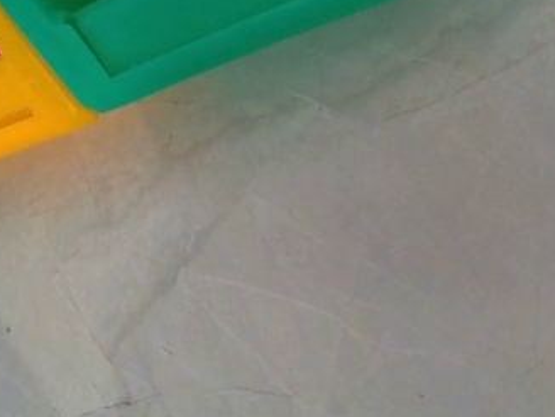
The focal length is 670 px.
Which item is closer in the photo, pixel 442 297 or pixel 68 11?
pixel 442 297

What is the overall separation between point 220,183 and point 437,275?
0.079m

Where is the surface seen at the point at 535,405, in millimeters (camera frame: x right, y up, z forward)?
(62, -48, 153)

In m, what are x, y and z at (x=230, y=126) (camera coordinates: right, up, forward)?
(-0.014, 0.026, 0.218)

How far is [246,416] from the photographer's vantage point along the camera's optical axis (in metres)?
0.199

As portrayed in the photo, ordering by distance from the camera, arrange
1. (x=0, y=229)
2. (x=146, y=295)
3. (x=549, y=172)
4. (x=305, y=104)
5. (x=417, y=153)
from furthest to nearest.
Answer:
(x=0, y=229) > (x=146, y=295) > (x=305, y=104) > (x=417, y=153) > (x=549, y=172)

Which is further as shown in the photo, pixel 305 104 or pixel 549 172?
pixel 305 104

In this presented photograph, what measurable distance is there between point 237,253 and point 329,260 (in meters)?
0.033

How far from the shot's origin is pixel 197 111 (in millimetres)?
227

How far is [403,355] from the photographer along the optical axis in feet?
0.572

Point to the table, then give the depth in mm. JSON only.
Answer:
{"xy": [549, 189], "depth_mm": 158}

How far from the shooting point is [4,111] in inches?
8.72

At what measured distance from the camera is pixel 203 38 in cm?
18.2

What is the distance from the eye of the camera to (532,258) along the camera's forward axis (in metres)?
0.159

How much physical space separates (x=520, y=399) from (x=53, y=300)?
170mm

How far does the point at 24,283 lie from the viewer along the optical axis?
263 mm

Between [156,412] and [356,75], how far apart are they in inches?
4.84

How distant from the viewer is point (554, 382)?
15.2cm
